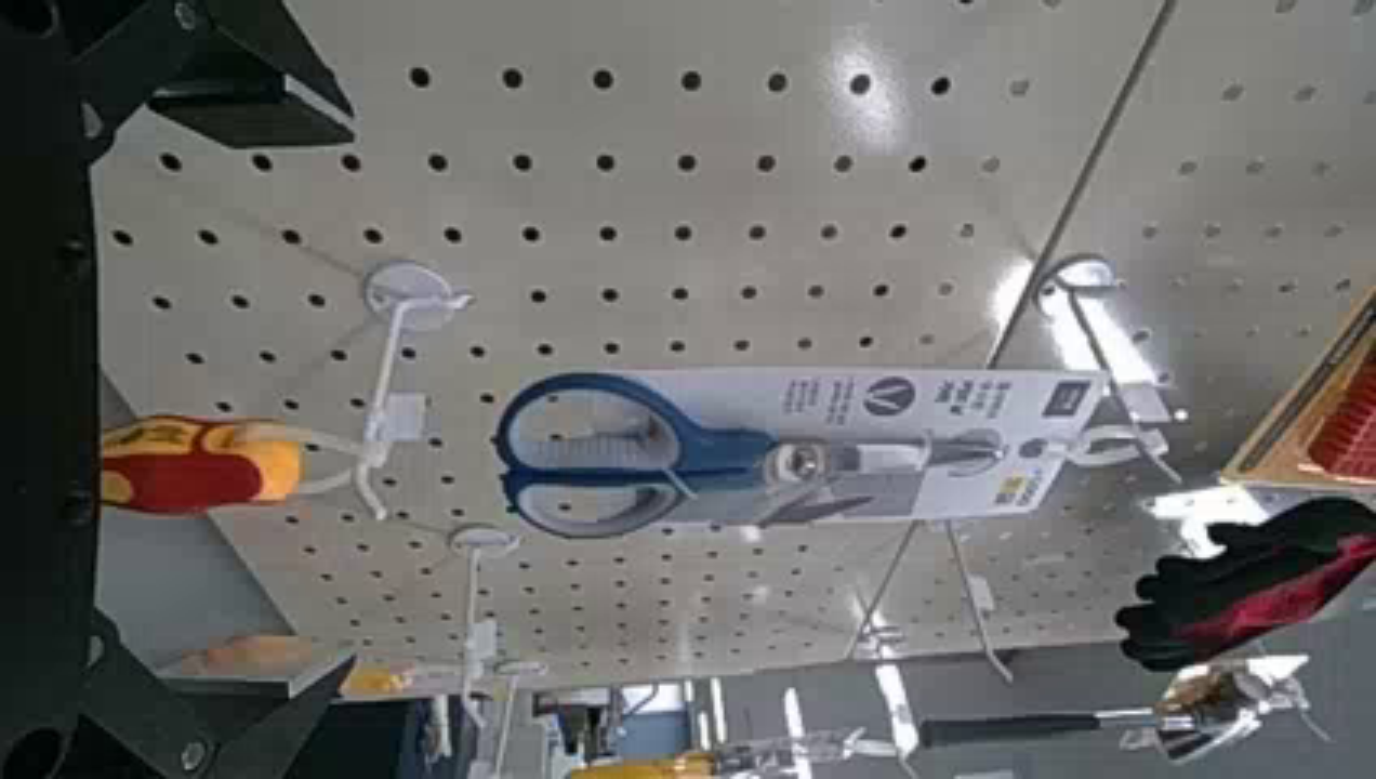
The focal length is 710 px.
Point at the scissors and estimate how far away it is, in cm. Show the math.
Location: (650, 462)
Edge pixels: (501, 456), (858, 456)
Apparent size = 858 - 501 = 357 px
True size ~ 12.0 cm
Depth = focal length * true size / apparent size = 710 * 12.0 / 357 = 23.9 cm
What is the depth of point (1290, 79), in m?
0.251
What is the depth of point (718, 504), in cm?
25.4
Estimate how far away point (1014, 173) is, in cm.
26.8
